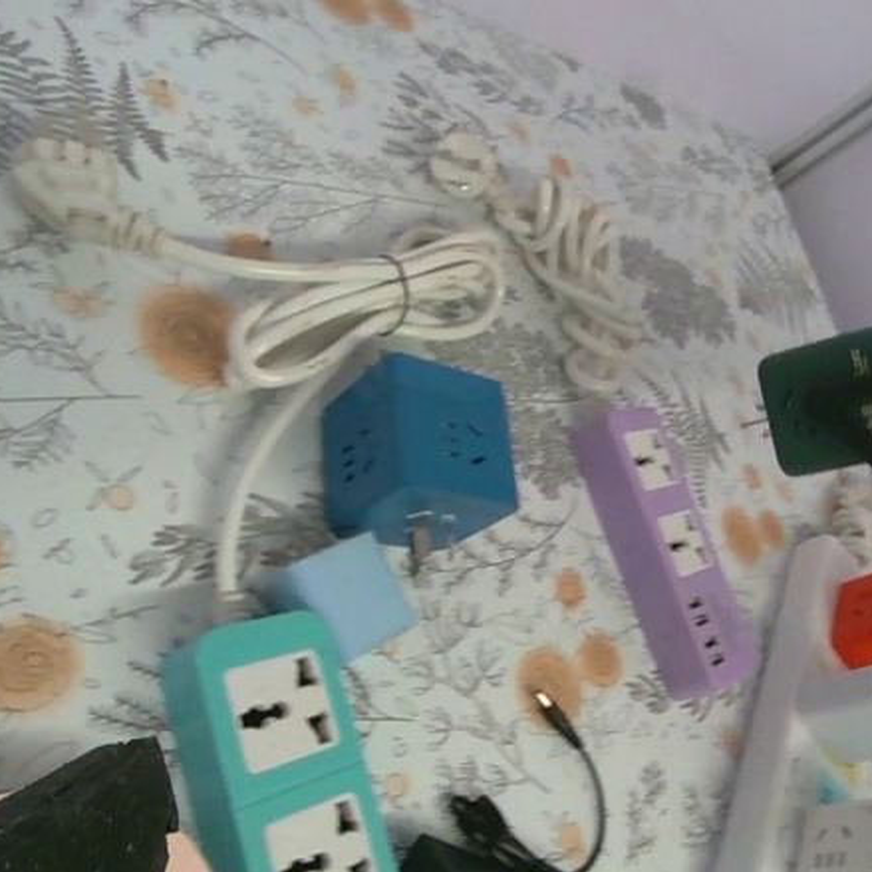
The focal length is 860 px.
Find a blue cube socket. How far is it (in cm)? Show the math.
Location: (420, 467)
Endpoints: (324, 449), (511, 449)
Span in pixels = 511 - 324 = 187 px
Actual span ≈ 7.7 cm
Depth = focal length * actual span / span in pixels = 860 * 7.7 / 187 = 35.4 cm
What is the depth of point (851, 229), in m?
0.865
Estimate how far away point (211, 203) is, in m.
0.377
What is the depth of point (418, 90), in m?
0.510
